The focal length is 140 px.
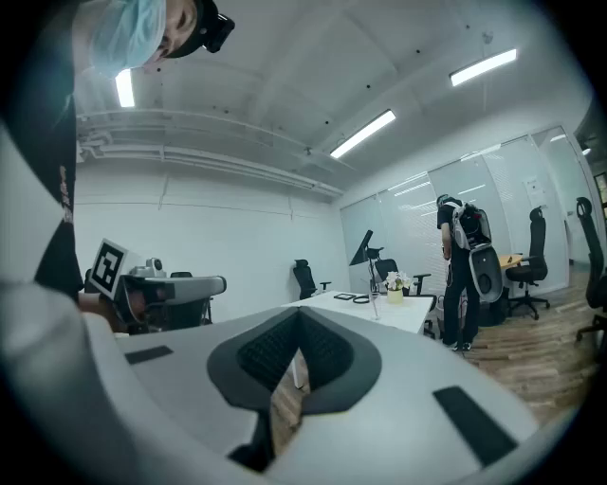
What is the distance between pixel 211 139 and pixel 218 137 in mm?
150

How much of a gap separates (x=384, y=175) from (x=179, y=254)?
4151 millimetres

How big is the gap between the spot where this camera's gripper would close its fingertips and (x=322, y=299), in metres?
1.121

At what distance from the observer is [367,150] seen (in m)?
2.969

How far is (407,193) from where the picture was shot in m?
2.361

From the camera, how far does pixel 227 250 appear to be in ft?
7.533

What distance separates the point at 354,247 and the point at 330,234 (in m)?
0.689

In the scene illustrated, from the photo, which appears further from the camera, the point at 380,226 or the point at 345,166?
the point at 345,166

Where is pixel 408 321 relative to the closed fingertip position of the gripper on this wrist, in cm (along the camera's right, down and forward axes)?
(48.4, 32.0, 41.1)

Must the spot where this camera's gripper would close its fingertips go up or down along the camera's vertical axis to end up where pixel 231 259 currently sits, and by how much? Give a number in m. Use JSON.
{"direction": "down", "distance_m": 0.276}

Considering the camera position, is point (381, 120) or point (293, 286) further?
point (293, 286)

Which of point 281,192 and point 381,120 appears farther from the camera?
point 281,192

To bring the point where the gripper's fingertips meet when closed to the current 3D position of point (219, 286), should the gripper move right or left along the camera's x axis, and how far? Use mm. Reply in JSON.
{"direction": "left", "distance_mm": 101}

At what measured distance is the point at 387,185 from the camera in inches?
105.74

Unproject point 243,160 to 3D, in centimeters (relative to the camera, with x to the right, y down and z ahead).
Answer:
(-103.4, -135.9, 215.6)

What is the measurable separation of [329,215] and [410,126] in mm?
2835

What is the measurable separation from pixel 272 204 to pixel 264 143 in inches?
48.34

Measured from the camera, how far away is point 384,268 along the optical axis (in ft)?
5.624

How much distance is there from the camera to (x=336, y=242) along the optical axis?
366.9 centimetres

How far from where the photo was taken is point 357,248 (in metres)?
3.333

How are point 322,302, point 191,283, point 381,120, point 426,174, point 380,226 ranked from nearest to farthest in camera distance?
point 191,283, point 322,302, point 381,120, point 426,174, point 380,226

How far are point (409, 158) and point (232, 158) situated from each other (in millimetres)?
3281

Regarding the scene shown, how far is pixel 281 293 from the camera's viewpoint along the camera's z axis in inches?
103.60

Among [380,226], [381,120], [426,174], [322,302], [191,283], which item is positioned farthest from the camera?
[380,226]

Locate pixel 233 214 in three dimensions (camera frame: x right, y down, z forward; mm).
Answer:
(-1305, -476, 2490)

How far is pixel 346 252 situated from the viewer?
3592 millimetres

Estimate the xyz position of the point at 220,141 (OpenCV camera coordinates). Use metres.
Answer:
(-1.752, -2.074, 2.411)
